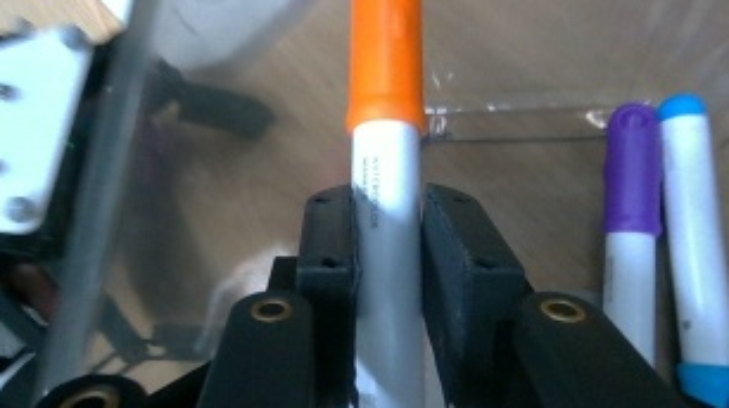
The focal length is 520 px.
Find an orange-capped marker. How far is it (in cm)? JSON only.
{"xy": [383, 67], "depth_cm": 11.1}
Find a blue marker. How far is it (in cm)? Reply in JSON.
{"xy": [696, 245], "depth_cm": 16.3}
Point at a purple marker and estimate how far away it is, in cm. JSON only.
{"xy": [630, 209], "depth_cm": 16.9}
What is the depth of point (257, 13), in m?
0.272
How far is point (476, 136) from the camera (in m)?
0.215
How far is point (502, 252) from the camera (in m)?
0.079
